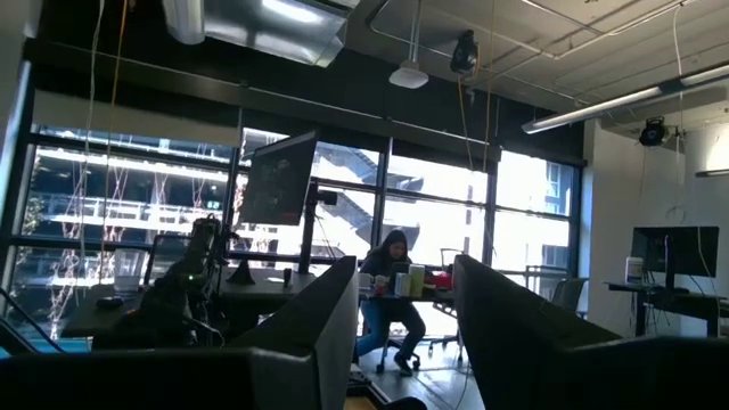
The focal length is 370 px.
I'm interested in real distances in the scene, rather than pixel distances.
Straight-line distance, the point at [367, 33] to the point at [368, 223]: 6 feet.
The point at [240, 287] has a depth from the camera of 4 feet.
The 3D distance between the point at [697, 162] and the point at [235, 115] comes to 16 feet.
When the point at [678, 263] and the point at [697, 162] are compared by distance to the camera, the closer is the point at [678, 263].
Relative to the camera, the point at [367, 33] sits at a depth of 11 feet.
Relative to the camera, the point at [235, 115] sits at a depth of 11 feet.
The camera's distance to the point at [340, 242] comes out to 12 feet.
